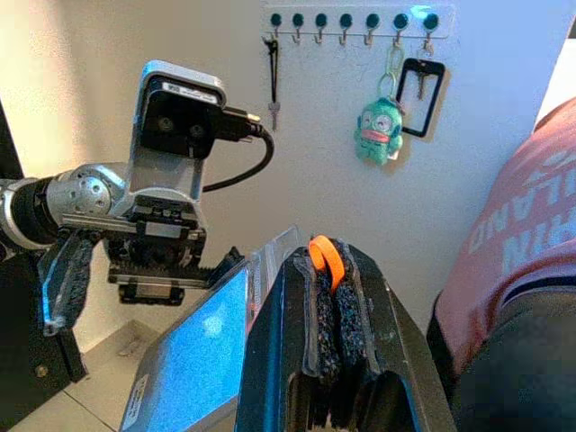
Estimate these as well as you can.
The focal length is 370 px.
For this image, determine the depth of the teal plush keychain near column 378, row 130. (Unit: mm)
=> 548
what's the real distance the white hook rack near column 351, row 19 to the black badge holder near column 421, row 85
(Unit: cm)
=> 14.1
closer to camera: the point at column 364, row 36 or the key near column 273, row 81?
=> point at column 364, row 36
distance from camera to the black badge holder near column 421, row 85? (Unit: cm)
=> 50.8
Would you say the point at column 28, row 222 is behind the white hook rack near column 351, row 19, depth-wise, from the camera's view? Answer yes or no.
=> No.
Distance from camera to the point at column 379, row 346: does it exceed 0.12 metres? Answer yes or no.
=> No.
